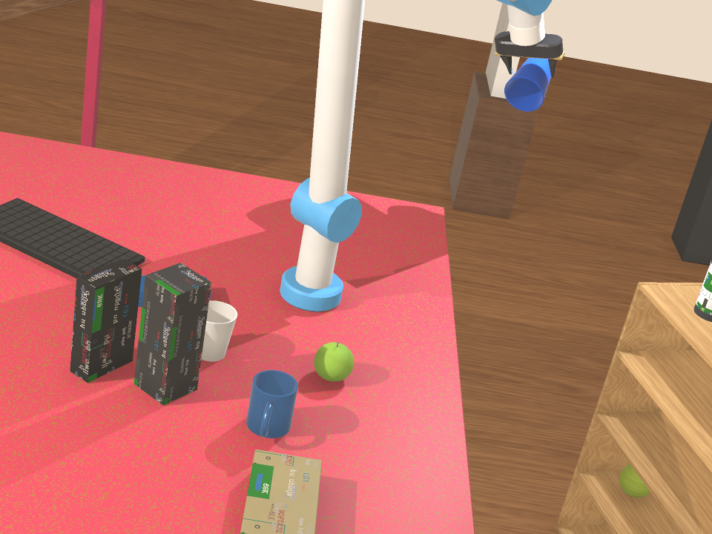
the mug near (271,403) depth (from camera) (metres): 1.70
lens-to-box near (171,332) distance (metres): 1.70
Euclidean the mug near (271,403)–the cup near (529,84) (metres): 0.98
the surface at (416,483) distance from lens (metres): 1.71
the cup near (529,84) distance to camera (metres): 2.36
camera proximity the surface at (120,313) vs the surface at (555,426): surface at (120,313)
